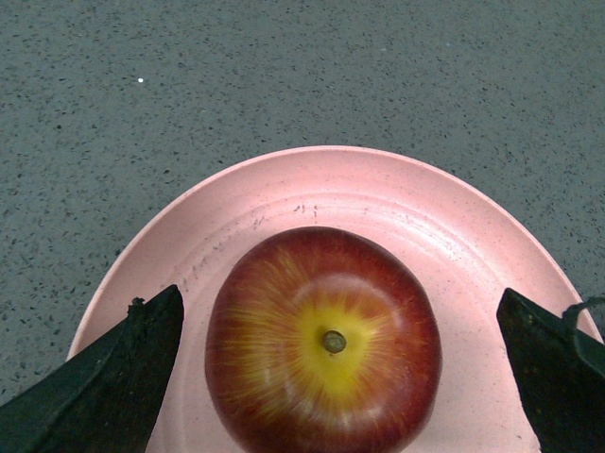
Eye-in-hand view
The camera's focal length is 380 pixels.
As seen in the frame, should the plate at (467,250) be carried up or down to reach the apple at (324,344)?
down
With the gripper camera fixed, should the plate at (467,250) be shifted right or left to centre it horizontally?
left
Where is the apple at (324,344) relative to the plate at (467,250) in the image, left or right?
left
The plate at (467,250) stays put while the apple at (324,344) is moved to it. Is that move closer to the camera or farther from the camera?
farther
